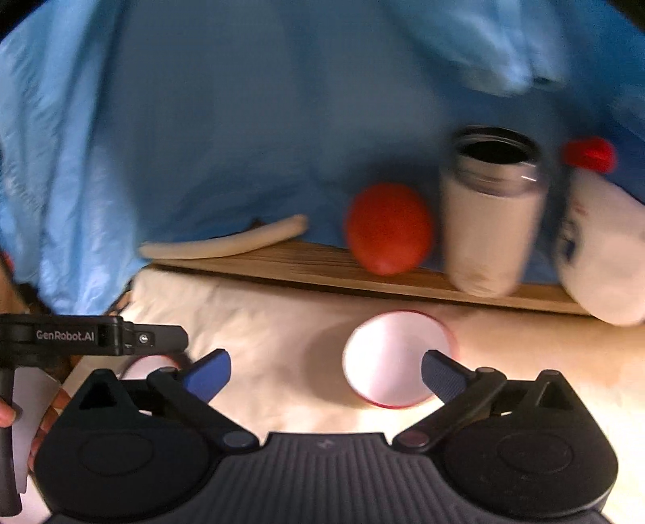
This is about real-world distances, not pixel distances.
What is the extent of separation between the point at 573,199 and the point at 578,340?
12.4 centimetres

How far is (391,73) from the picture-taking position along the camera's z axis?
14.7 centimetres

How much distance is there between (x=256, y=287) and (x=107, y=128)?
0.257 meters

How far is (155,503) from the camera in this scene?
0.033 meters

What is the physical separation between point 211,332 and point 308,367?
0.428ft

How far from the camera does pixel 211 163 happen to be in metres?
0.288

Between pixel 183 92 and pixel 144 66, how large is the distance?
0.191 feet

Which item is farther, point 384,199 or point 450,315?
point 450,315

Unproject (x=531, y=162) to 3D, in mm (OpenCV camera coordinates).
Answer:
(112, -64, 126)

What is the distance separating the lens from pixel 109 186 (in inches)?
10.32

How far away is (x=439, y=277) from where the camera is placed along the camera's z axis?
0.223 metres

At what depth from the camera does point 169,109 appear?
0.242 m

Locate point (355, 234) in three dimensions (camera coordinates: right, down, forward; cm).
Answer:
(2.3, -3.5, 22.6)

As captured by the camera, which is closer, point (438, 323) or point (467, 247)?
point (467, 247)

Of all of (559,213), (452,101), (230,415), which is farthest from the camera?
(230,415)

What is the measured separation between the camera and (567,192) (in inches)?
6.04

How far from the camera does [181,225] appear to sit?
0.351m

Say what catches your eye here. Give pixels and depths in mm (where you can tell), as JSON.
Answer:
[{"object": "red cap", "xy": [592, 155]}, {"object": "small red-rimmed bowl", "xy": [399, 359], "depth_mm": 247}]
